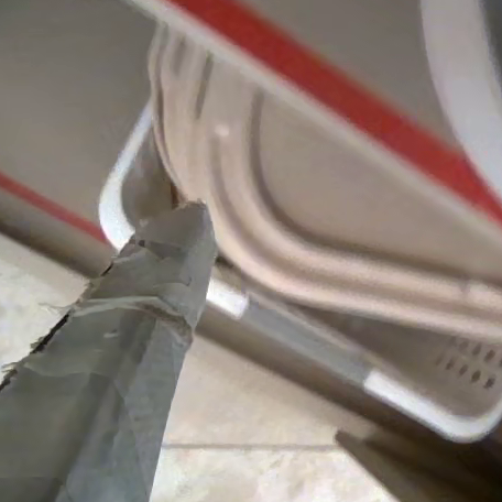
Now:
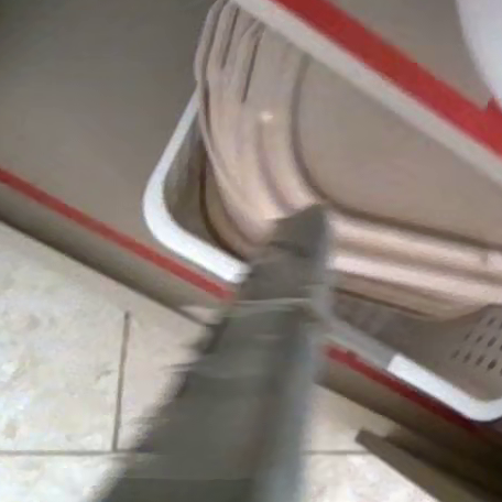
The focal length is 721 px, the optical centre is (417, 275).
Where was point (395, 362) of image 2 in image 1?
[371, 379]
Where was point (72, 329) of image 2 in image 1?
[39, 319]
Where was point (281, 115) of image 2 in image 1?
[239, 131]
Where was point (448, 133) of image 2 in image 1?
[415, 180]
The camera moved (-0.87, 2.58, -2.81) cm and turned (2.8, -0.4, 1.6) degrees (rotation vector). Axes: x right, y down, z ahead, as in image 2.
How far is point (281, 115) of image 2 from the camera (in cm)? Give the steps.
Same point in image 1: (239, 131)
Lens distortion: small
With the camera's turn undone = (239, 131) rotated by (-2.8, 0.4, -1.6) degrees = (242, 172)
Shift in y = 172 - 115 = 57 px
Pixels from centre = 172 - 275 = -103 px
Depth = (focal length * move down - pixels from centre * move ahead) / shift = (721 * 2.58 - (-103) * (-2.81)) / 57 = (1860.18 - 289.43) / 57 = 1570.75 / 57 = 27.6 cm
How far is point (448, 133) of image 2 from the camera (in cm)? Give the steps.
Same point in image 1: (415, 180)
Lens distortion: small
With the camera's turn undone = (415, 180) rotated by (-2.8, 0.4, -1.6) degrees = (418, 216)
Shift in y = 216 - 133 = 83 px
Pixels from centre = 216 - 275 = -59 px
Depth = (focal length * move down - pixels from centre * move ahead) / shift = (721 * 2.58 - (-59) * (-2.81)) / 83 = (1860.18 - 165.79) / 83 = 1694.39 / 83 = 20.4 cm
